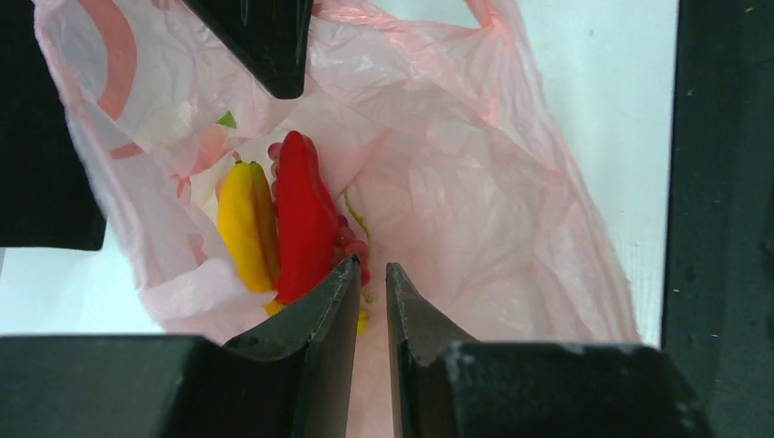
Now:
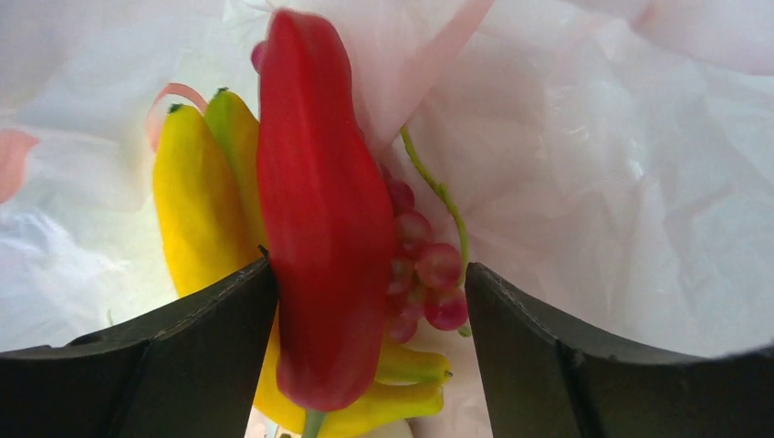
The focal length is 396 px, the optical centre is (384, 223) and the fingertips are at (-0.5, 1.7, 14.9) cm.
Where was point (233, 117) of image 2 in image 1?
[259, 173]
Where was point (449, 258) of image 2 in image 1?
[362, 247]
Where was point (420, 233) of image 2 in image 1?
[349, 236]
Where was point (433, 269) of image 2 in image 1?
[353, 251]
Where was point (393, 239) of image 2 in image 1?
[336, 237]
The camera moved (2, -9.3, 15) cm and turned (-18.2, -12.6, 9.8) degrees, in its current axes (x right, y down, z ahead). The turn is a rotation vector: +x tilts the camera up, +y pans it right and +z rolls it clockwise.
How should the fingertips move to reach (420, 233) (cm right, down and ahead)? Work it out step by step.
In image 1: (349, 236)
Lens distortion: small
With the camera's turn undone = (349, 236) rotated by (18.2, 12.6, -9.8) degrees = (429, 105)
Shift in y = 105 − 233 = -128 px
Pixels from centre = 105 − 223 = -118 px
Depth = (focal length × move down − pixels from centre × move ahead) ÷ shift = (396 × (-9.3) − (-118) × 15) ÷ (-128) = (-3682.8 − (-1770)) ÷ (-128) = -1912.8 ÷ (-128) = 14.9 cm
Right of the camera = (x − centre x) × depth ÷ focal length = (420 − 384) × 14.9 ÷ 396 = 1.4 cm
Down from the camera = (y − centre y) × depth ÷ focal length = (233 − 223) × 14.9 ÷ 396 = 0.4 cm
From the fingertips = (right, down, depth) − fingertips = (1.4, 0.4, 14.9) − (-0.5, 1.7, 14.9) = (1.9, -1.3, 0.0) cm
Between the fingers? maybe
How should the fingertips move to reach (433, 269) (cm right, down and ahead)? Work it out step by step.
In image 1: (353, 251)
Lens distortion: small
With the camera's turn undone = (353, 251) rotated by (18.2, 12.6, -9.8) degrees = (435, 120)
Shift in y = 120 − 269 = -149 px
Pixels from centre = 120 − 223 = -103 px
Depth = (focal length × move down − pixels from centre × move ahead) ÷ shift = (396 × (-9.3) − (-103) × 15) ÷ (-149) = (-3682.8 − (-1545)) ÷ (-149) = -2137.8 ÷ (-149) = 14.3 cm
Right of the camera = (x − centre x) × depth ÷ focal length = (433 − 384) × 14.3 ÷ 396 = 1.8 cm
Down from the camera = (y − centre y) × depth ÷ focal length = (269 − 223) × 14.3 ÷ 396 = 1.7 cm
From the fingertips = (right, down, depth) − fingertips = (1.8, 1.7, 14.3) − (-0.5, 1.7, 14.9) = (2.3, 0.0, -0.6) cm
Between the fingers? maybe
